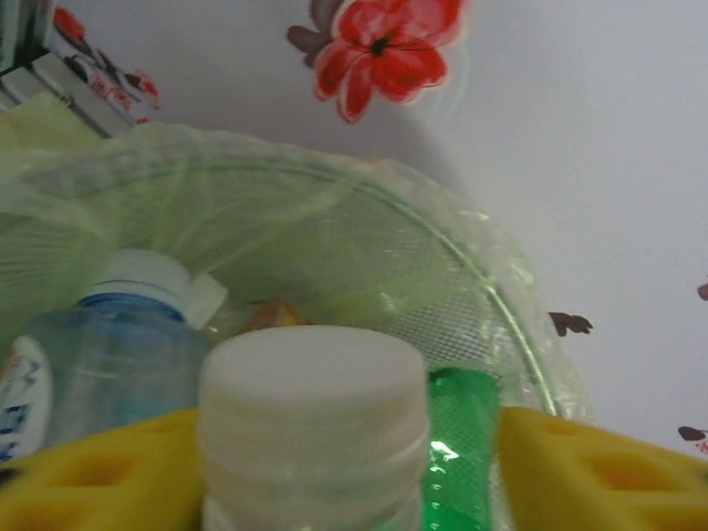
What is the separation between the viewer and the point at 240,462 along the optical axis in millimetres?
65

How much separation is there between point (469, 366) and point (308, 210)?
0.116 metres

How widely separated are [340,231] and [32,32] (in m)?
0.354

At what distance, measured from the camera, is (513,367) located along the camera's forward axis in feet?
0.657

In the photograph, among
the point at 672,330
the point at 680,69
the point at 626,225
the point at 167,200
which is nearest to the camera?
the point at 167,200

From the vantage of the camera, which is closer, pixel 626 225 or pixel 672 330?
pixel 626 225

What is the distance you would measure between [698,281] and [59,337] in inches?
13.82

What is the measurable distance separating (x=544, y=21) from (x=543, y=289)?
19.9 cm

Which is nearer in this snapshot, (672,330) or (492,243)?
(492,243)

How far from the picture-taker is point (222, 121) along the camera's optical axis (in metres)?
0.353

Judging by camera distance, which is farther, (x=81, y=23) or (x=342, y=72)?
(x=81, y=23)

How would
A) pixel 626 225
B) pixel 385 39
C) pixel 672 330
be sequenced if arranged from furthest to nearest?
pixel 672 330
pixel 626 225
pixel 385 39

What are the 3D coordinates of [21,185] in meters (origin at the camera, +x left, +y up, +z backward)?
(0.065, 0.016, -0.084)

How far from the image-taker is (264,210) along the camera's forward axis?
145mm

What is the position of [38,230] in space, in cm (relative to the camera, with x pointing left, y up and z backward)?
(6.7, 0.7, -9.1)

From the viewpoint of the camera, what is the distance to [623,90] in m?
0.223

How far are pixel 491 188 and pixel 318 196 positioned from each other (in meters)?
0.188

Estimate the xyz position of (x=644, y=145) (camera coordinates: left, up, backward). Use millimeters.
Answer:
(-161, 66, -238)

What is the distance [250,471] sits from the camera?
0.065 metres

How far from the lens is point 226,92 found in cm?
33.1

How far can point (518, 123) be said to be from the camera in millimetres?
258

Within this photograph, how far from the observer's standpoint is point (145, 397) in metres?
0.114

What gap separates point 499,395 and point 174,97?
33.3 cm
